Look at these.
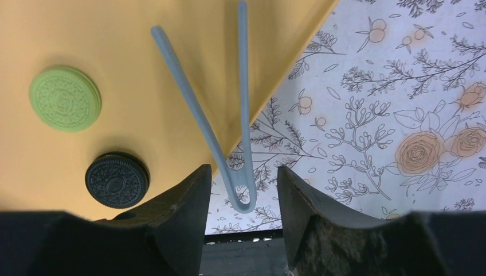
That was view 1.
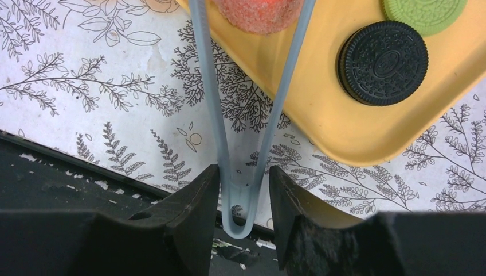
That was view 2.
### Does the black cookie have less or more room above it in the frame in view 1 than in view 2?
More

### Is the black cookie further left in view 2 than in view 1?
No

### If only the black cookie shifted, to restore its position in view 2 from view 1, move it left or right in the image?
Right

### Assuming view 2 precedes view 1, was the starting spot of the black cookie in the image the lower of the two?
No

